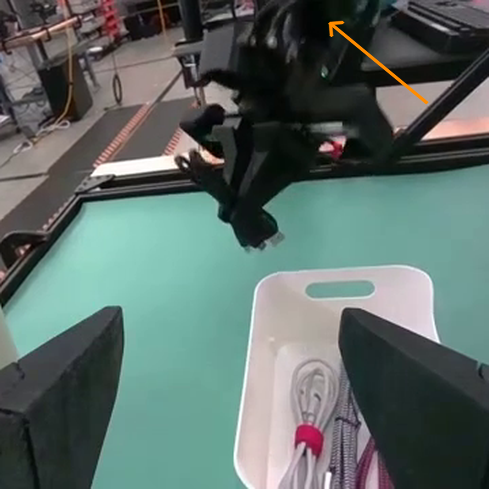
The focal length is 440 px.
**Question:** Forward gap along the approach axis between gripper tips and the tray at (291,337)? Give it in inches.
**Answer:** About 10.3 inches, forward only.

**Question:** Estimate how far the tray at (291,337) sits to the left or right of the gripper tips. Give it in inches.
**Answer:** 3.1 inches right or so.

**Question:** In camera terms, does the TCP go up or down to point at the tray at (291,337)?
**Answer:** The gripper should go down.

